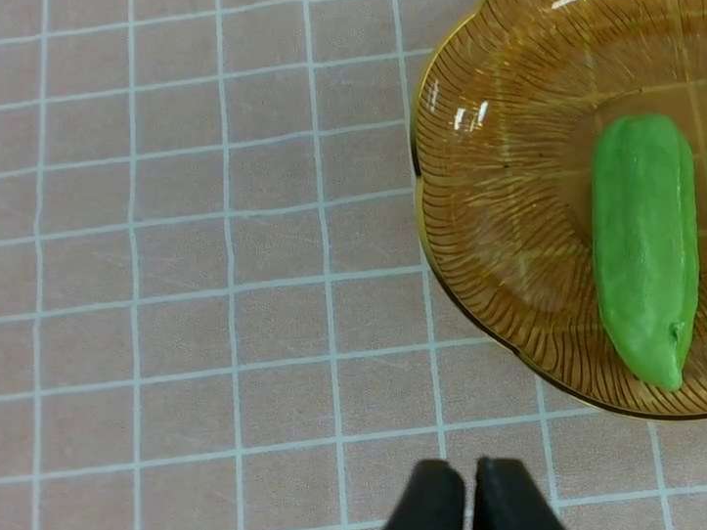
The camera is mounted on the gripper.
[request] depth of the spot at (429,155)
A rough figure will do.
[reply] 41 centimetres.
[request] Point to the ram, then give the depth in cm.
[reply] I'd need a view that shows the ram, and this one doesn't.
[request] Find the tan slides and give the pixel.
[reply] I don't see the tan slides anywhere in the frame.
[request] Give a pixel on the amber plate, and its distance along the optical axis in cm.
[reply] (502,188), 43 centimetres
